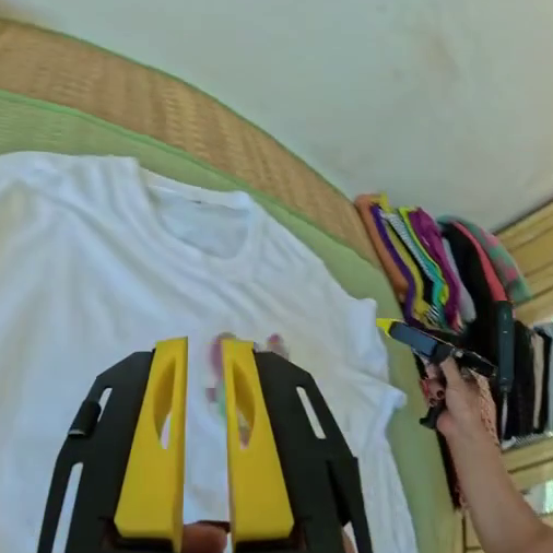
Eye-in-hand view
Input: Depth-wise, which is further back, the point at x=127, y=261 or the point at x=407, y=227?
a: the point at x=127, y=261 b: the point at x=407, y=227
Output: b
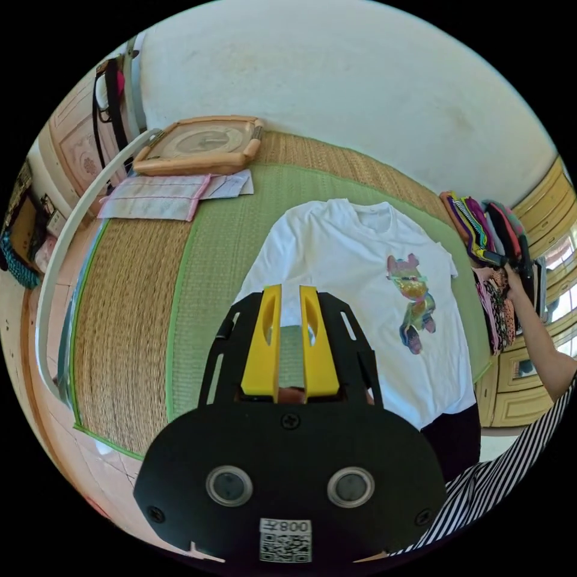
Input: Depth-wise, which is further back, the point at x=363, y=183 or the point at x=261, y=237?
a: the point at x=261, y=237 b: the point at x=363, y=183
Output: b
